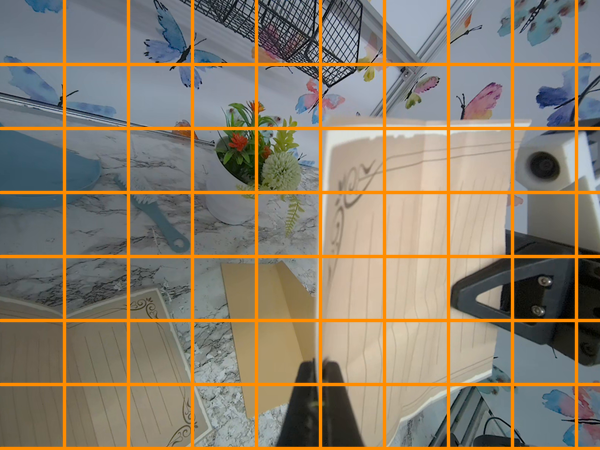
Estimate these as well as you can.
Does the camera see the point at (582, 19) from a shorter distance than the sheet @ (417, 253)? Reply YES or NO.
NO

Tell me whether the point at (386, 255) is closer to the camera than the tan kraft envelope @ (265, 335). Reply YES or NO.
YES

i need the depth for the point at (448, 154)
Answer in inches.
5.1

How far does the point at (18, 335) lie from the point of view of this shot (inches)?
10.4

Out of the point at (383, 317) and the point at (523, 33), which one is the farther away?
point at (523, 33)

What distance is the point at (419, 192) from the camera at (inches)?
5.1

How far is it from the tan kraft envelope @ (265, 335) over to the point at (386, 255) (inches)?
13.5

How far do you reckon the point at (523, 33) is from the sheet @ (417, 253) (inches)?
29.7

